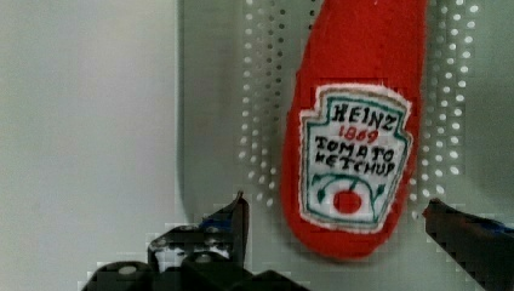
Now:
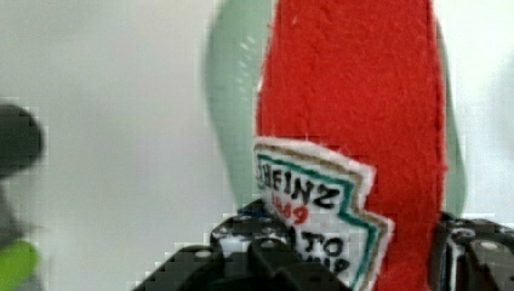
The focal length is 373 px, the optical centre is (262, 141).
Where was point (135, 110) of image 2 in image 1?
[92, 99]
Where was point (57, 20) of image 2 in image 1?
out of view
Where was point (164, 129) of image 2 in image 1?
[125, 138]
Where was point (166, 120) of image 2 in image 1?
[133, 127]
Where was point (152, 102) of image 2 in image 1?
[121, 94]
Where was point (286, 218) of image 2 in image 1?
moved
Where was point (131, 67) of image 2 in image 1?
[108, 36]
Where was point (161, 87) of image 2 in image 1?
[142, 78]
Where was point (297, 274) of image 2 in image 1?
on the gripper
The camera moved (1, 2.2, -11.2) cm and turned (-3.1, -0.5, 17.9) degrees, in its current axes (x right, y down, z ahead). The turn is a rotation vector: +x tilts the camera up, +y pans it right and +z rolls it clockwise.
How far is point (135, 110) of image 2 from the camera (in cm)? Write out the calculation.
In image 1: (92, 99)
Lens distortion: small
With the camera's turn undone = (92, 99) rotated by (3.1, 0.5, -17.9) degrees = (87, 133)
Parallax in x = 87 - 135 = -48 px
Pixels from centre = 87 - 262 = -175 px
Depth = (focal length · move right - pixels from centre · move ahead) / parallax = (373 · 1 - (-175) · (-11.2)) / (-48) = (373 - 1960) / (-48) = -1587 / (-48) = 33.1 cm
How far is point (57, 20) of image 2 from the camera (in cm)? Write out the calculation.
In image 1: out of view, so can't triangulate
Depth by eye ≈ 32.4 cm
